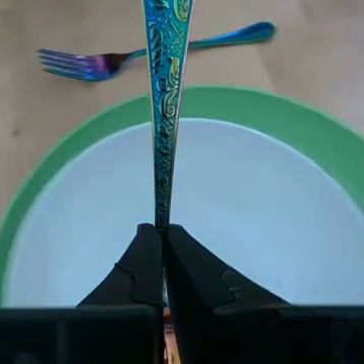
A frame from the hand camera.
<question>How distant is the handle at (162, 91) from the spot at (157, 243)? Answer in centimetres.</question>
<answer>The distance is about 4.1 centimetres.</answer>
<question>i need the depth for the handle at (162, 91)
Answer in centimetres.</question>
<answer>I'd say 8.6 centimetres.</answer>
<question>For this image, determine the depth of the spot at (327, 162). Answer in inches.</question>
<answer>Roughly 8.8 inches from the viewpoint.</answer>
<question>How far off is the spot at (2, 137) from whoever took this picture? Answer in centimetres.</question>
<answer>Roughly 21.5 centimetres from the viewpoint.</answer>
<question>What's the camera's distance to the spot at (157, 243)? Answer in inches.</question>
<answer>Somewhere near 3.5 inches.</answer>
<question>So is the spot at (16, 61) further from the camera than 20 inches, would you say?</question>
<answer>no</answer>
